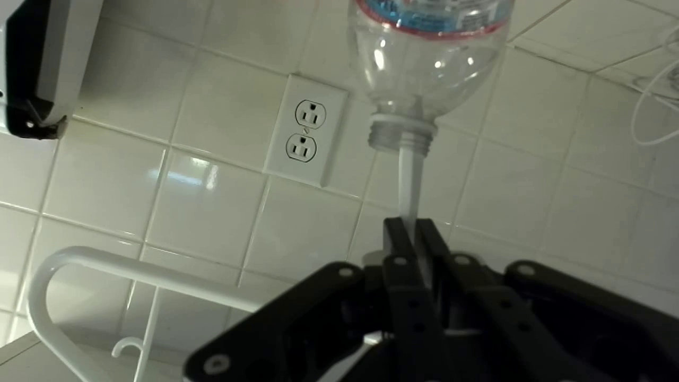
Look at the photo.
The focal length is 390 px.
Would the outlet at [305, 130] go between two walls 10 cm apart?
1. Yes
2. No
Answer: 1.
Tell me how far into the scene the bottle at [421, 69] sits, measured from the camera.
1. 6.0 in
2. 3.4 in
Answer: 1.
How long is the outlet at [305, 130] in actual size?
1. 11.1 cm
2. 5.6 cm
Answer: 1.
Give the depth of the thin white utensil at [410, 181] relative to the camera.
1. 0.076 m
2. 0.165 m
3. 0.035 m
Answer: 2.
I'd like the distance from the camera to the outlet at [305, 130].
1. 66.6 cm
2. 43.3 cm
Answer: 2.
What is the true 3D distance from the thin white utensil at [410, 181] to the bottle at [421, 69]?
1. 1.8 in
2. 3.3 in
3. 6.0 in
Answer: 1.
